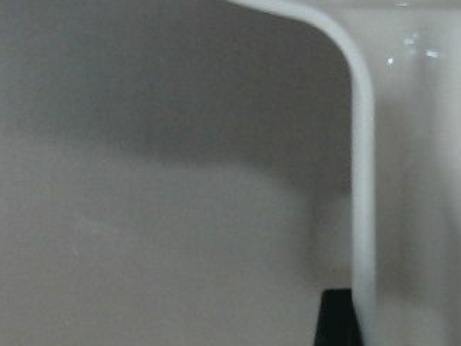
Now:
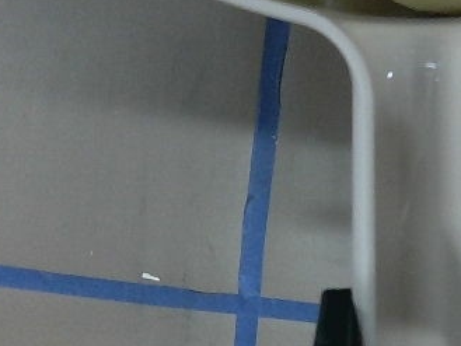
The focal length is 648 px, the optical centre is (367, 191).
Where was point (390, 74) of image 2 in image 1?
moved
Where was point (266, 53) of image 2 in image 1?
out of view
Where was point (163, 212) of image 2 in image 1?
out of view
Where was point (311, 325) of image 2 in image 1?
out of view
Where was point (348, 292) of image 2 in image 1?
on the gripper
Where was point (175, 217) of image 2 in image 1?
out of view
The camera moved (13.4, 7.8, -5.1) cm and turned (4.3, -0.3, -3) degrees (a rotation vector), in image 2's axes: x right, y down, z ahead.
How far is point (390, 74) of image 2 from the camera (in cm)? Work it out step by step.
In image 1: it moved, so can't triangulate
Depth by eye ~ 15.4 cm
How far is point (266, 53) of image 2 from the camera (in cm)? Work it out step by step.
In image 1: out of view, so can't triangulate
Depth by eye ~ 27.7 cm
